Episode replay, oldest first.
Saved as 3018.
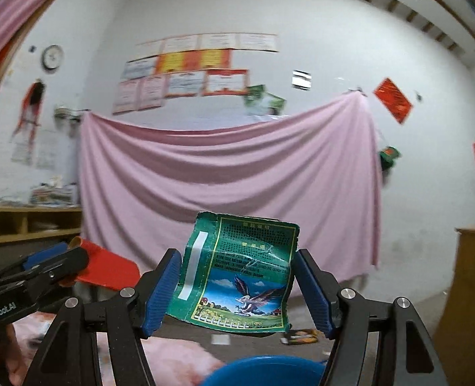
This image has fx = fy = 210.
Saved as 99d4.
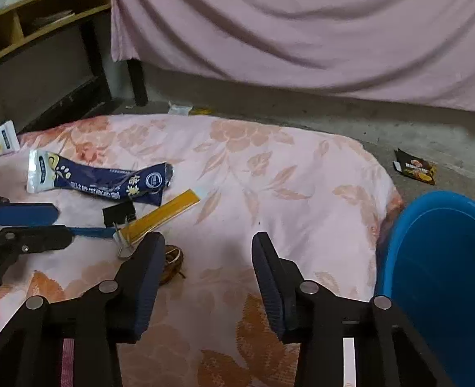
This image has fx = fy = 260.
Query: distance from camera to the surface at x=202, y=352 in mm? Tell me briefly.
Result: About 110 millimetres.
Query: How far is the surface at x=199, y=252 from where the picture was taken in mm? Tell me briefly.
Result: About 160 millimetres from the camera.
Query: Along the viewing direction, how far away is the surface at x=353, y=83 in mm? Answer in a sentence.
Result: I'd estimate 756 millimetres.
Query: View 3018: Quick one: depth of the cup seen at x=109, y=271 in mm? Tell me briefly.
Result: 144 millimetres.
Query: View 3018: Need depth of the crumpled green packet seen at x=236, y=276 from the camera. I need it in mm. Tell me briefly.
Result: 108 millimetres or so.
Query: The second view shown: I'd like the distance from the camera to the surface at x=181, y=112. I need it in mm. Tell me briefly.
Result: Somewhere near 1154 millimetres.
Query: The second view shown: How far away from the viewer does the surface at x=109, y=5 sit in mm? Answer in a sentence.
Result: I'd say 739 millimetres.
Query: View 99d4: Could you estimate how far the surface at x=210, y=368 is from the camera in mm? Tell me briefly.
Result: 104 millimetres or so.
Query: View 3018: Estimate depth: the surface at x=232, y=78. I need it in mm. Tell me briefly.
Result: Roughly 1165 millimetres from the viewpoint.
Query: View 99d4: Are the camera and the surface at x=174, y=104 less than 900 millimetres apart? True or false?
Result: False
